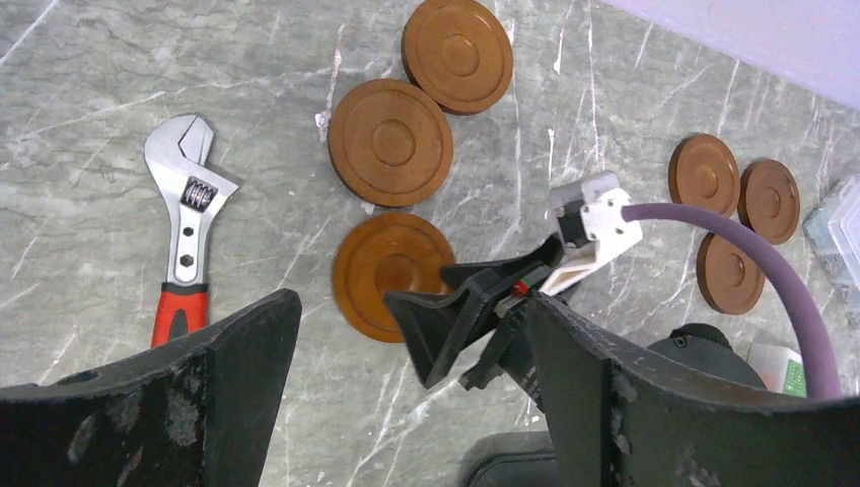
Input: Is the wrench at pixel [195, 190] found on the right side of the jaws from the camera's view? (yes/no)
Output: no
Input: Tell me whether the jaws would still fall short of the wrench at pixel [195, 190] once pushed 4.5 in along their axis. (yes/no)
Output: yes
